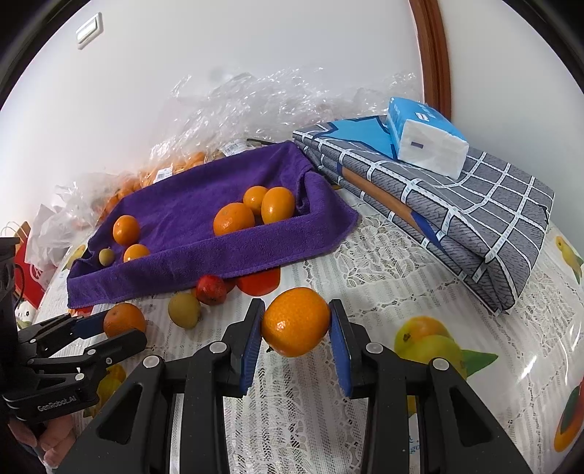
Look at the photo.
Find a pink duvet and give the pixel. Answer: no pink duvet in this image
Which sits in front relative to the camera, the folded grey checked cloth located at (x=456, y=219) or the point at (x=326, y=219)? Answer: the folded grey checked cloth located at (x=456, y=219)
How far back from the point at (x=339, y=368) is the point at (x=462, y=281) along the optical axis? Use centimeters. No need to be exact. Don't use digits. Answer: six centimetres
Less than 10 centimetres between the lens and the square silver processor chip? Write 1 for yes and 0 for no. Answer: not in view
Of the two, the point at (x=186, y=312) and the point at (x=105, y=290), which is closest to the camera? Answer: the point at (x=186, y=312)
Find a tissue pack and give the pixel. Answer: (x=427, y=139)
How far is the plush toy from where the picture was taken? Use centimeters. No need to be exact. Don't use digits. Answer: no plush toy visible
